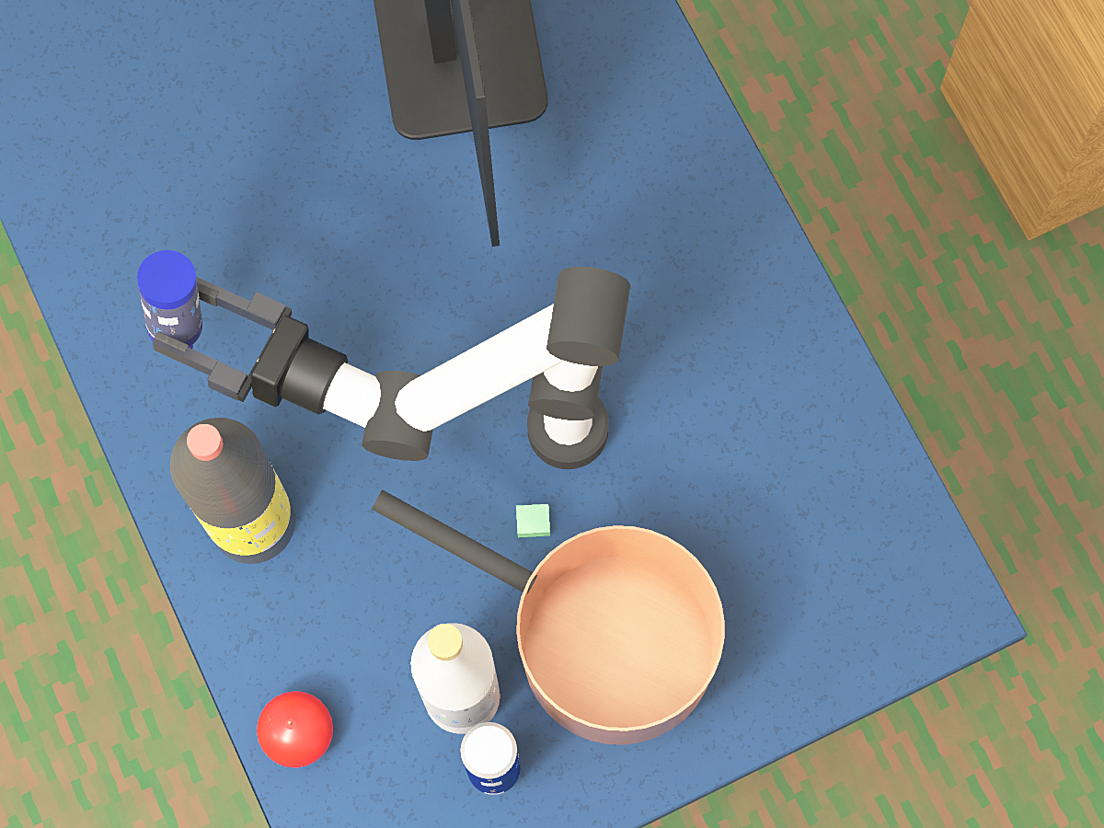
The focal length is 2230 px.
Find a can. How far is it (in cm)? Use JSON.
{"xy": [490, 758], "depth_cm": 208.8}
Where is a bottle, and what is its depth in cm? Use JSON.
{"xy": [455, 677], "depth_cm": 201.7}
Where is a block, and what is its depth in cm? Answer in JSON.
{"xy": [533, 521], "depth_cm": 227.2}
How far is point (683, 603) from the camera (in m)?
2.260
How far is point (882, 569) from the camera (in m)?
2.271
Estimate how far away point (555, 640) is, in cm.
225.0
